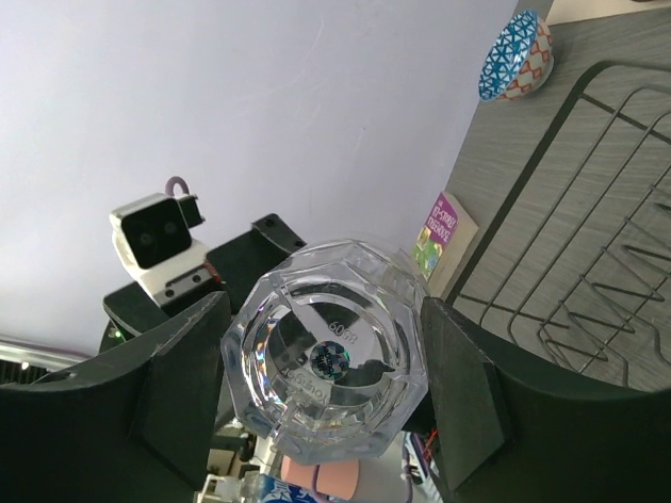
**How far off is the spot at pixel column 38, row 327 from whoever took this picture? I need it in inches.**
30.7

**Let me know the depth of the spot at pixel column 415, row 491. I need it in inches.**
22.2

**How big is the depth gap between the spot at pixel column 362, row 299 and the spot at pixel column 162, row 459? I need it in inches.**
1.7

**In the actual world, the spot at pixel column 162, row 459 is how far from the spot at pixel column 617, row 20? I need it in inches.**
22.5

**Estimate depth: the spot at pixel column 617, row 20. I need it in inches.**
17.4

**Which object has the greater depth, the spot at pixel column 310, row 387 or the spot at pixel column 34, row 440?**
spot at pixel column 310, row 387

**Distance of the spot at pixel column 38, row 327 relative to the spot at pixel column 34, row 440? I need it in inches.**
35.6

